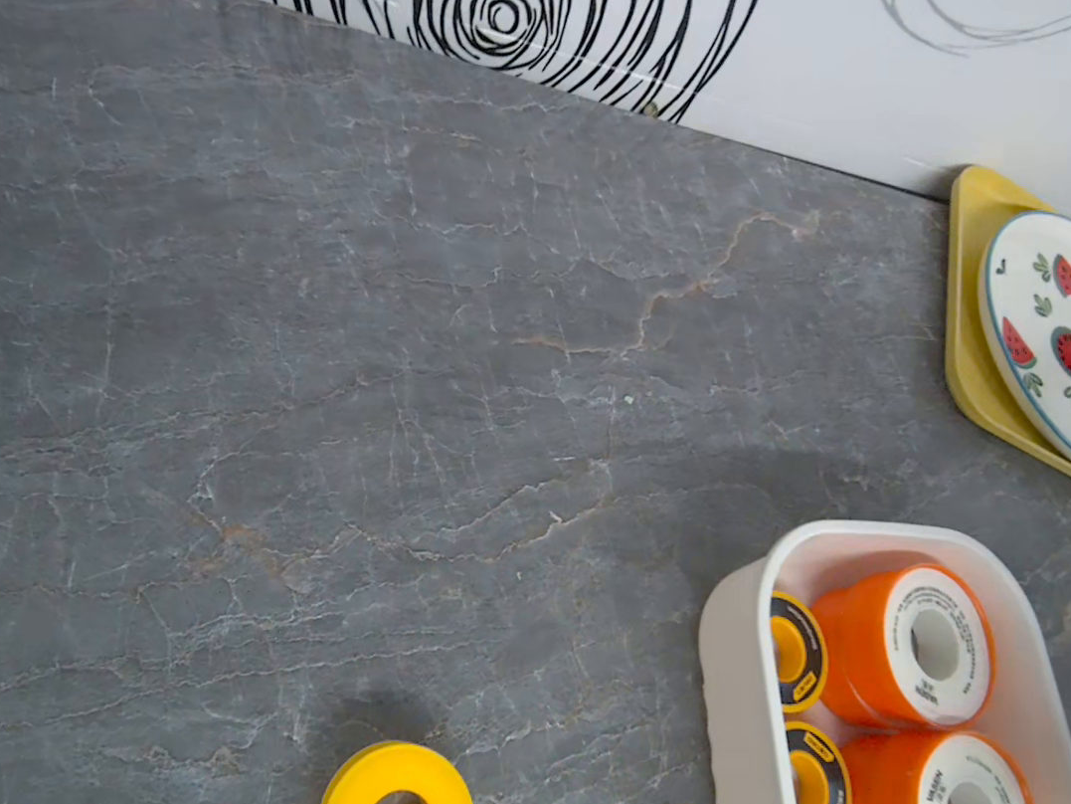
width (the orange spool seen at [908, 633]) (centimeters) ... 8.1
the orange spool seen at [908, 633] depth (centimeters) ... 31.3
